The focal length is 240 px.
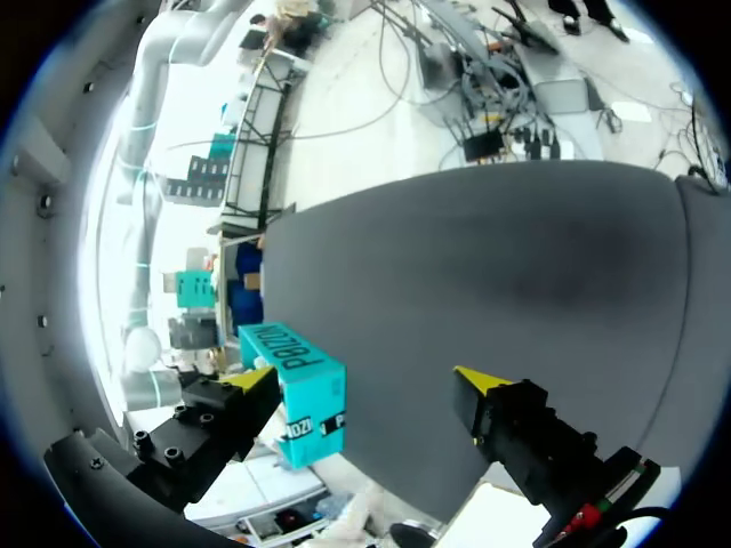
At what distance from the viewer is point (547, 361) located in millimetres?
232

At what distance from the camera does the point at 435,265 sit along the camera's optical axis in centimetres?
36.7

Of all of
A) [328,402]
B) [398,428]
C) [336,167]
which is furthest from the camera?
[336,167]

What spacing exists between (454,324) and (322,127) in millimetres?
2457

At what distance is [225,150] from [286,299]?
251.1 cm

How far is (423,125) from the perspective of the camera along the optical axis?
121.2 cm

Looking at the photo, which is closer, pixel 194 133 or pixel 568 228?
pixel 568 228

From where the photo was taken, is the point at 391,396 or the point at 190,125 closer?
the point at 391,396

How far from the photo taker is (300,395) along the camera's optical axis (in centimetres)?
45.4

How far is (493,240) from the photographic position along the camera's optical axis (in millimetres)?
294

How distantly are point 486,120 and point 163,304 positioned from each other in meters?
3.505

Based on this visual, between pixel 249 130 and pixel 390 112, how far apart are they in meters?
2.422

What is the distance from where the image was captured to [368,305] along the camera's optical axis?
48.3 centimetres

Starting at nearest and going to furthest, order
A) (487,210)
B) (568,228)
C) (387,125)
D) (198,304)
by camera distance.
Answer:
(568,228), (487,210), (387,125), (198,304)

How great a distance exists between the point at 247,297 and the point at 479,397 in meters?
2.868

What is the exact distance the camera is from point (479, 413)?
0.245 feet

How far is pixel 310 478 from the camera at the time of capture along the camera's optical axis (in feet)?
7.281

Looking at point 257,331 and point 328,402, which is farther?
point 257,331

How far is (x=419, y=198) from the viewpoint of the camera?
1.263 ft

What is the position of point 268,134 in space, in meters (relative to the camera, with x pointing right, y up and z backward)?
(-1.418, 2.127, -2.842)

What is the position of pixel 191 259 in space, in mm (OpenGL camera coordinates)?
(-2181, 254, -2428)

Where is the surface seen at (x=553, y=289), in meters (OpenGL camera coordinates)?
(0.231, -0.011, -0.233)

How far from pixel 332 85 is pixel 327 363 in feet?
9.121
